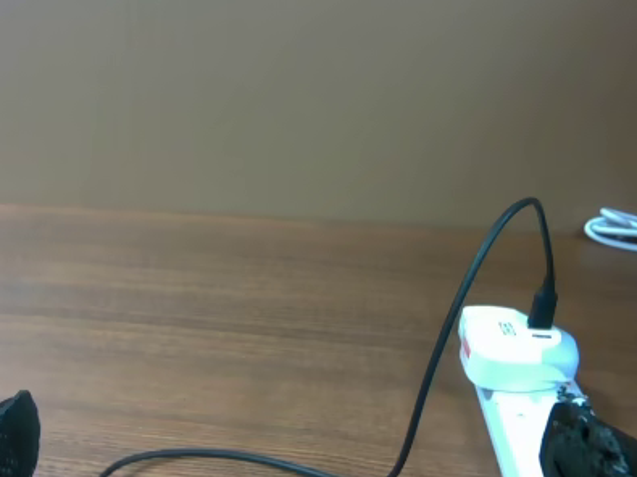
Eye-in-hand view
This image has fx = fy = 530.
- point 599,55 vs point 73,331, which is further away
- Point 599,55
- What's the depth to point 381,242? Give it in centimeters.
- ~59.7 centimetres
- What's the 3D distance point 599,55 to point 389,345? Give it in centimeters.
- ~39.0 centimetres
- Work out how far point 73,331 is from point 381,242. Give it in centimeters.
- ~33.3 centimetres
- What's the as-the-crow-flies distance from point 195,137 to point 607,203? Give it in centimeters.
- ~49.1 centimetres
